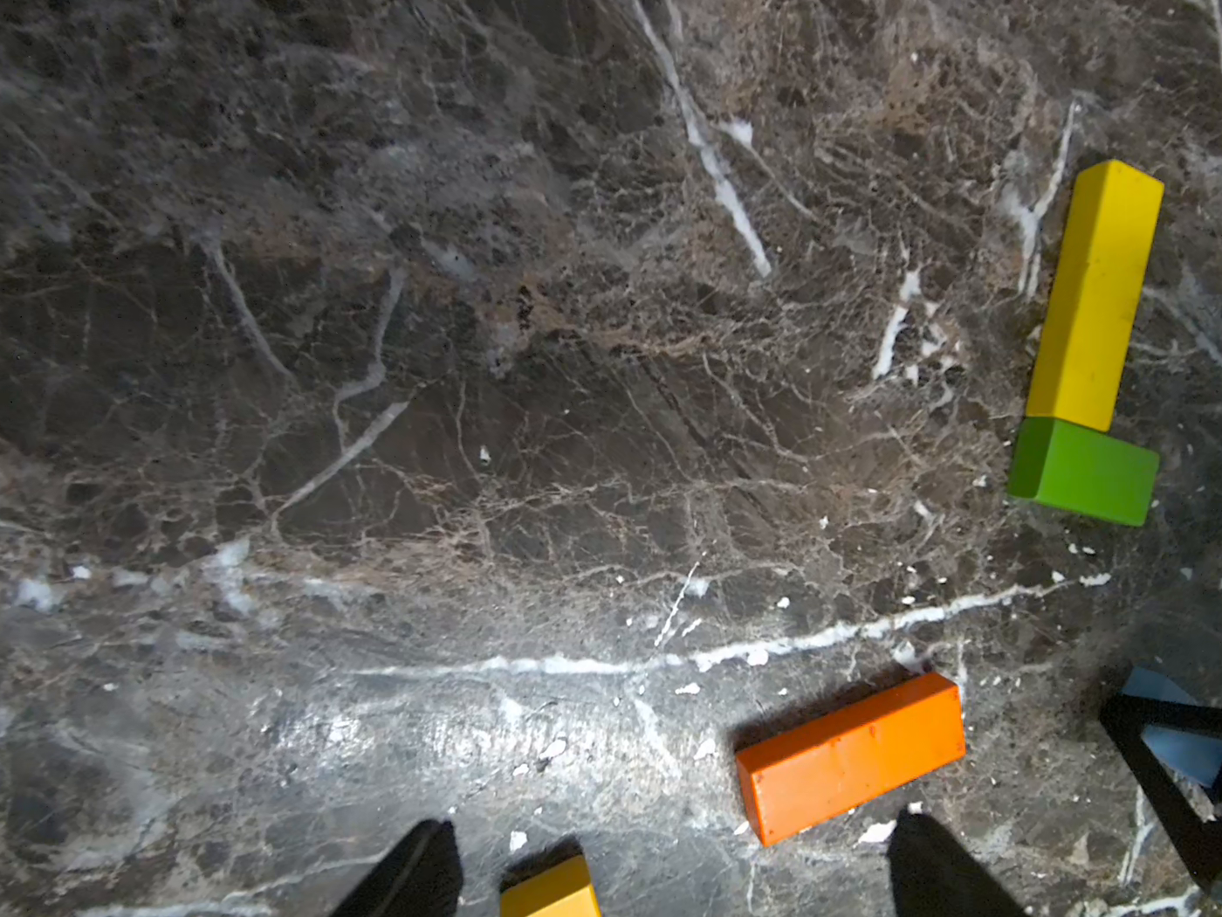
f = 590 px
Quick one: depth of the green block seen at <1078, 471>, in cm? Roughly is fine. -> I'd say 23 cm.
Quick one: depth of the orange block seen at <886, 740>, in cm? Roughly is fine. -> I'd say 22 cm.
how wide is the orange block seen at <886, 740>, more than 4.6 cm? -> no
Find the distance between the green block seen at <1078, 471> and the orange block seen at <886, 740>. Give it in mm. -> Around 122 mm.
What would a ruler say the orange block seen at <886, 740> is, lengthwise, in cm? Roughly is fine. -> About 9 cm, I think.
